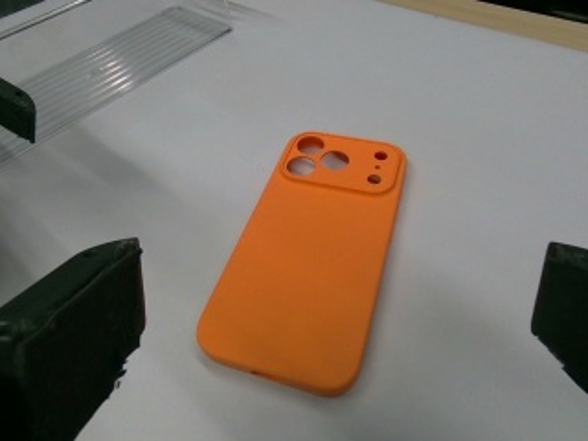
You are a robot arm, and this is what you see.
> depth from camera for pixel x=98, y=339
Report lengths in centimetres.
The camera is 6.9 centimetres from pixel x=98, y=339.
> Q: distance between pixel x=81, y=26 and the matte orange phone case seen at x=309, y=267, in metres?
Around 0.394 metres.
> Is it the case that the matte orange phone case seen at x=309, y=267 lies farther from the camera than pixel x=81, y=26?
Nope.
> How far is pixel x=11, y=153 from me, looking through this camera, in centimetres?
Somewhere near 29.1 centimetres.
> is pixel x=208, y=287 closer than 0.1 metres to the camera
Nope.
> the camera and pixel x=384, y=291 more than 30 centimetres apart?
Nope.
